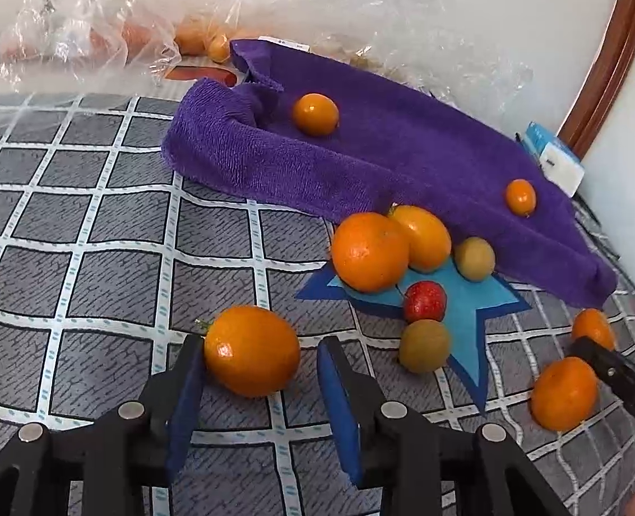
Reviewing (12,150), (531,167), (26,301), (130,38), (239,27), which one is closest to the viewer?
(26,301)

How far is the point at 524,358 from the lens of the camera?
0.18 meters

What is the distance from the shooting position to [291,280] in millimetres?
158

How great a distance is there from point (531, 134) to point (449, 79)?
24.6 cm

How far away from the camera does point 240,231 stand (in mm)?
164

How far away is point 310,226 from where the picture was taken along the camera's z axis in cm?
18.2

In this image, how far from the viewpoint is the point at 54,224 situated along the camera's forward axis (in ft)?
0.42

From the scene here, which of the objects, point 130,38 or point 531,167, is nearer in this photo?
point 130,38

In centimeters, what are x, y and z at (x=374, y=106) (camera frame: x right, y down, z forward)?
(6.3, -15.3, 32.6)

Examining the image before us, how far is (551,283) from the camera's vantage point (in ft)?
0.76

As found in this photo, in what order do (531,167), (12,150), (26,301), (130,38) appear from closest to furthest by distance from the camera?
(26,301) < (12,150) < (130,38) < (531,167)

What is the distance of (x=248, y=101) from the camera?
0.19 m

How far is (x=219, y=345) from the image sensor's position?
0.10 metres

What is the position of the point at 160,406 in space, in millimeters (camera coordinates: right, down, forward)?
(-37, 37, 72)

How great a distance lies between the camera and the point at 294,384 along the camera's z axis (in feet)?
0.41

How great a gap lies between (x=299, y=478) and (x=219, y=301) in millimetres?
76

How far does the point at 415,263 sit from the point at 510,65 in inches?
15.26

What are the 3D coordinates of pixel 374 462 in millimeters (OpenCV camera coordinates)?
(14, 45, 67)

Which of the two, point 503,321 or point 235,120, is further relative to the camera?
point 503,321

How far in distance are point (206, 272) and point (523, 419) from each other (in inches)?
7.09

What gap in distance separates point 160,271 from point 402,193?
12.9 cm

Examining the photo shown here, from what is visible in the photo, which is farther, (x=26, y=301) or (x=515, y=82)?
(x=515, y=82)

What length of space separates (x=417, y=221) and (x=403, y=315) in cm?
5.0
